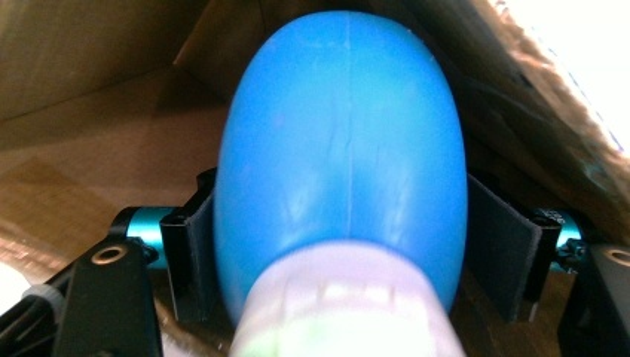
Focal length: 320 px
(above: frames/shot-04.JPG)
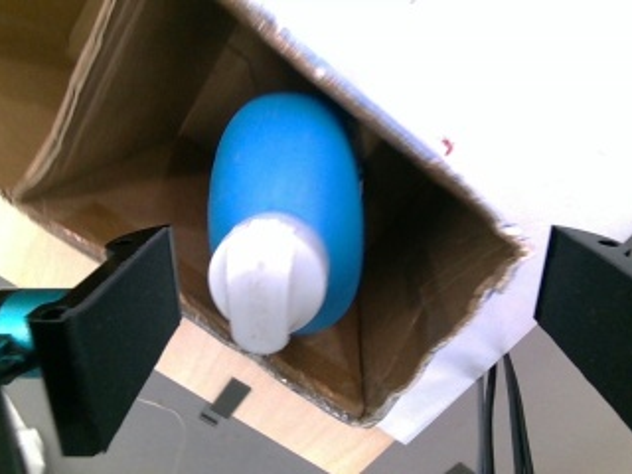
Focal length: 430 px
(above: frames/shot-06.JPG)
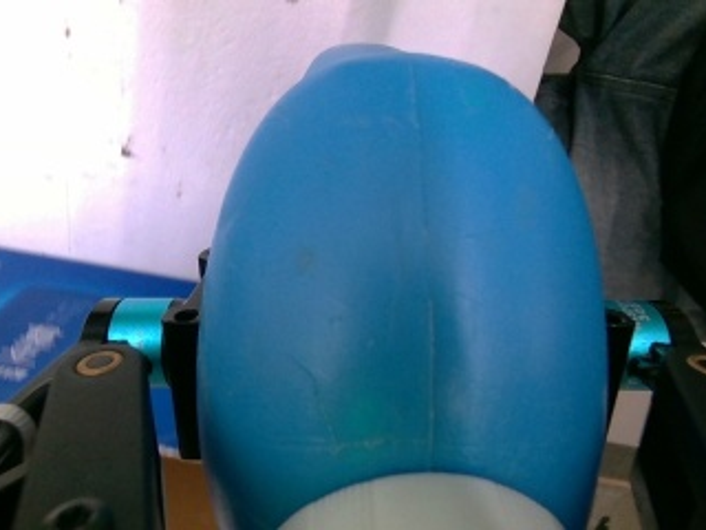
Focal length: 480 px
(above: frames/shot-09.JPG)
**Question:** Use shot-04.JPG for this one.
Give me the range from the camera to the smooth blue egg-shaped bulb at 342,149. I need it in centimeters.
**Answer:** 6.2

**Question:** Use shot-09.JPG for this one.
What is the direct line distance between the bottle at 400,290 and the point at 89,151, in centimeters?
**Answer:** 31.4

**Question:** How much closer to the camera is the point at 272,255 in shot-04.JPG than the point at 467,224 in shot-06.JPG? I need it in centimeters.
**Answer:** 12.8

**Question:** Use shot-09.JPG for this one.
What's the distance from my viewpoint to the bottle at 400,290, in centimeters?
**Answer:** 6.5

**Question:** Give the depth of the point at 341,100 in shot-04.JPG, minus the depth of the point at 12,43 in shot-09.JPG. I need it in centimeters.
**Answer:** -21.7

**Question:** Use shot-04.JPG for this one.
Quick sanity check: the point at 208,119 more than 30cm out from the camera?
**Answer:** No

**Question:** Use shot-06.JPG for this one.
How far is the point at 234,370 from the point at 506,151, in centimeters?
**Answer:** 28.5

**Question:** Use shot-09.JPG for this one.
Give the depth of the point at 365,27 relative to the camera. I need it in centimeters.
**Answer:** 29.1

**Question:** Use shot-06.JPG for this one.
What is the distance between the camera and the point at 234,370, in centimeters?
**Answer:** 38.2

